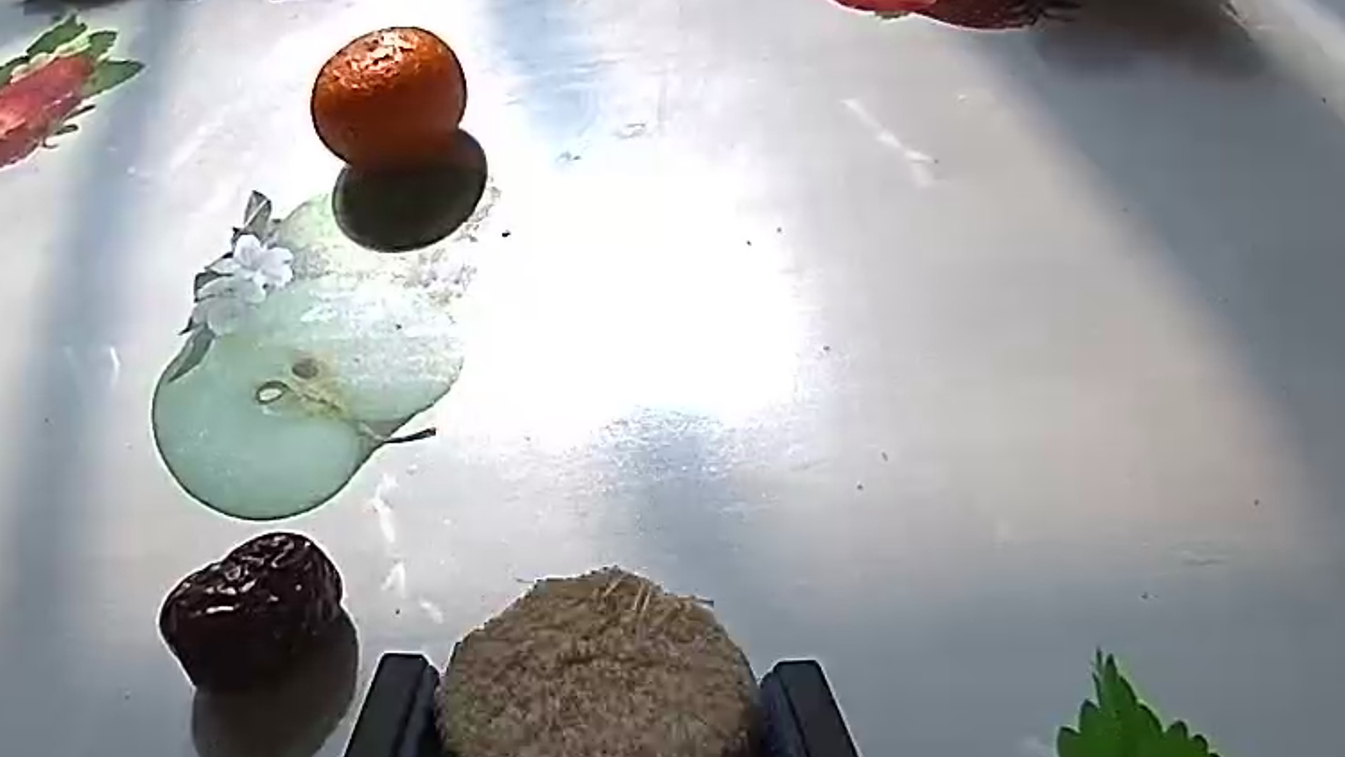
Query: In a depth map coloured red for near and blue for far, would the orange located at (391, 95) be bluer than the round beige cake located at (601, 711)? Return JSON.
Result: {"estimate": "yes"}
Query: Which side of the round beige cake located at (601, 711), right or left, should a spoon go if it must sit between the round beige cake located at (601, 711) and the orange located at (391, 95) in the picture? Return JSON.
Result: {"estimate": "left"}
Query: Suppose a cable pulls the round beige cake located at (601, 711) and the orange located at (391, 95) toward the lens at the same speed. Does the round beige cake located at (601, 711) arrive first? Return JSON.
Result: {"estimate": "yes"}
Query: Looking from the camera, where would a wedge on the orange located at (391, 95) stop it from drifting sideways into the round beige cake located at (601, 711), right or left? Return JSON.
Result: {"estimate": "right"}
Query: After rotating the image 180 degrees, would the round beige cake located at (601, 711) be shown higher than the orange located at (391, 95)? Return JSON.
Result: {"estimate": "yes"}
